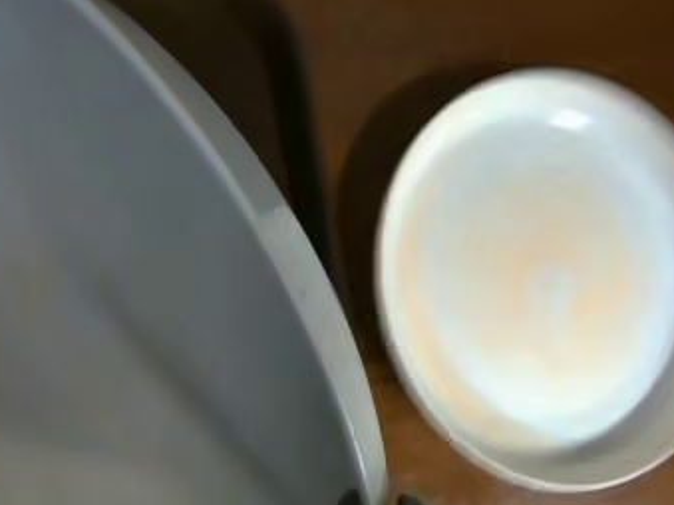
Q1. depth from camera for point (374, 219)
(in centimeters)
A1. About 28.3 cm.

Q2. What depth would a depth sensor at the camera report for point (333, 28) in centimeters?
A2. About 29.7 cm.

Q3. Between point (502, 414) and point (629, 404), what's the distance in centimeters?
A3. About 7.0 cm.

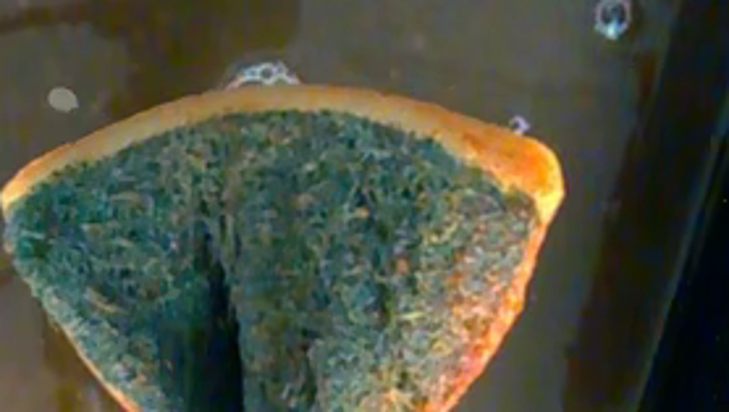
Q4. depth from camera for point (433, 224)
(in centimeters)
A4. About 7.8 cm.

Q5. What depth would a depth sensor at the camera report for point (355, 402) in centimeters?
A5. About 7.7 cm.

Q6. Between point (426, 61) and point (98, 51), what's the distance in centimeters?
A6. About 5.1 cm.

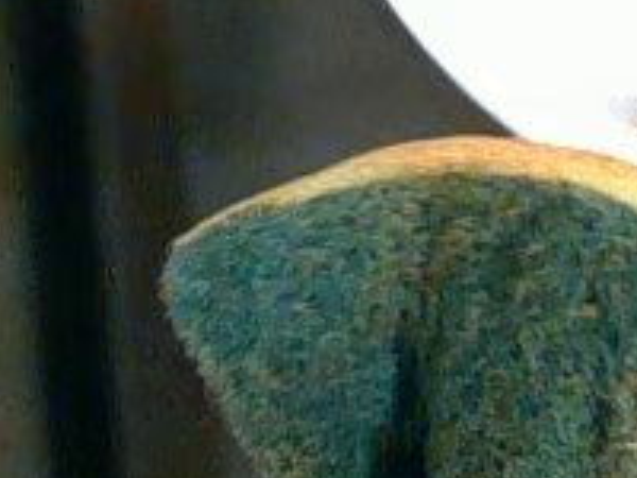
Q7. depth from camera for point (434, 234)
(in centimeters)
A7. About 8.3 cm.

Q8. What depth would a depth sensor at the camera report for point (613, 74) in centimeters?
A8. About 17.2 cm.

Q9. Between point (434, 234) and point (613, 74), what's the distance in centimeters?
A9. About 10.1 cm.

